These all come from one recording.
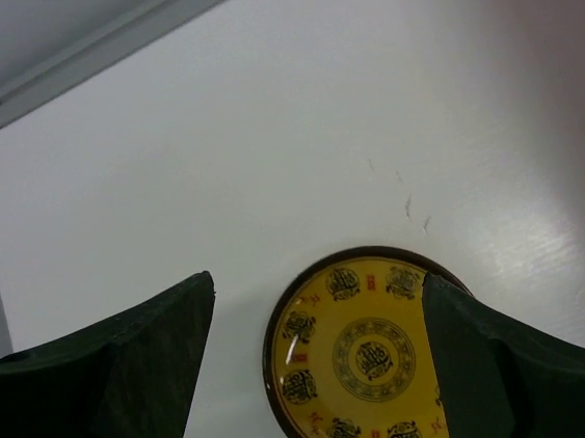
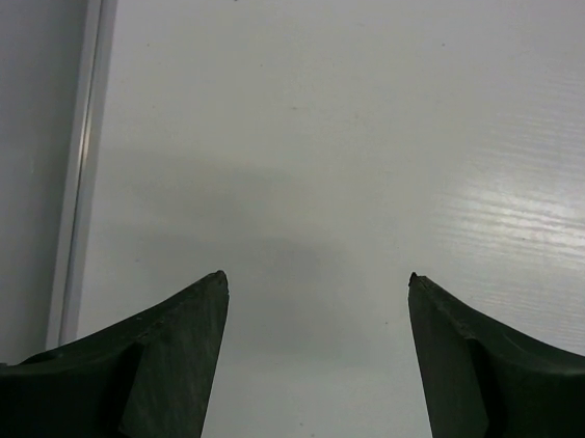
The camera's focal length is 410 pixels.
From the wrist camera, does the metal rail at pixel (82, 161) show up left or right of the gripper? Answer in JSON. {"result": "left"}
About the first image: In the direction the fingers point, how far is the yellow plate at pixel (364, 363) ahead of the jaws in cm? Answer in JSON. {"result_cm": 2.6}
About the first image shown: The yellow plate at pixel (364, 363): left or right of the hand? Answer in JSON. {"result": "right"}
